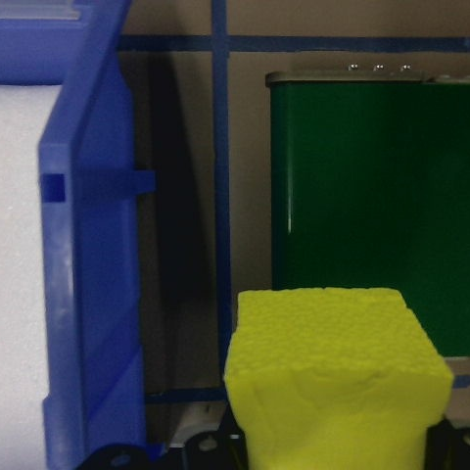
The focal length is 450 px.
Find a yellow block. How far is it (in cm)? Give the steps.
Position in the image: (335, 377)
Edge pixels: (224, 378), (453, 378)
Size in pixels = 453 - 224 = 229 px
Actual size ~ 5.8 cm
Depth = focal length * actual size / size in pixels = 450 * 5.8 / 229 = 11.4 cm
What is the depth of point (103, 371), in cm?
22.0
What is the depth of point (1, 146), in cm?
26.7
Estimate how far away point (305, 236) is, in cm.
24.2
